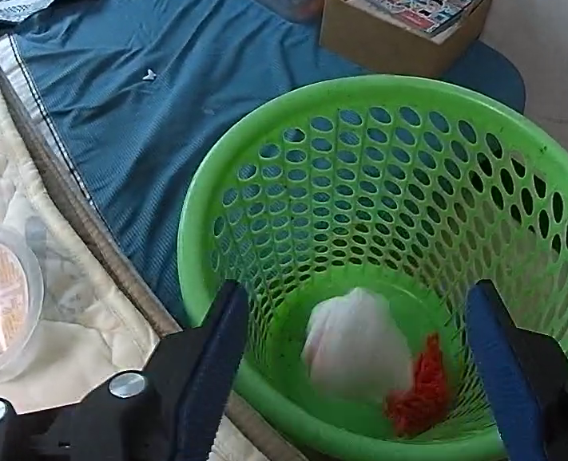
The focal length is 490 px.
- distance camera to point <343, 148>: 37.7 cm
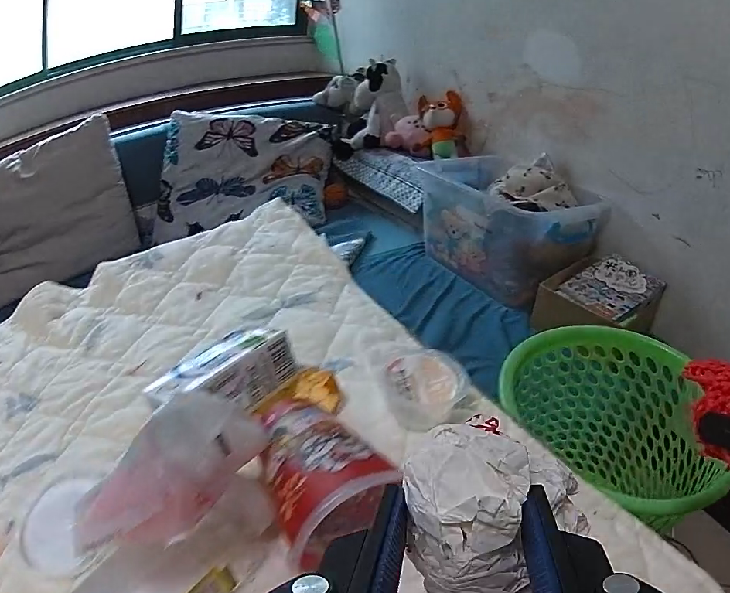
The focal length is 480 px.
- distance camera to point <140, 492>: 18.6 cm
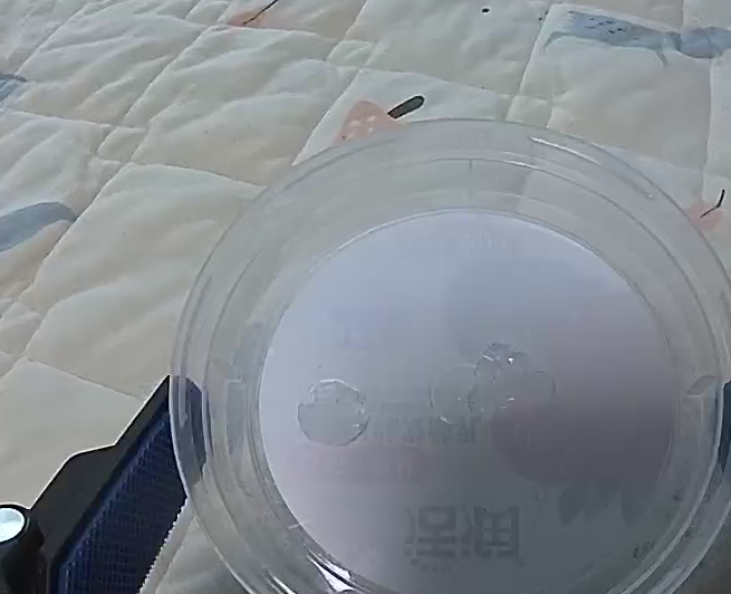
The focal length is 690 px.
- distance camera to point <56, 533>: 8.0 cm
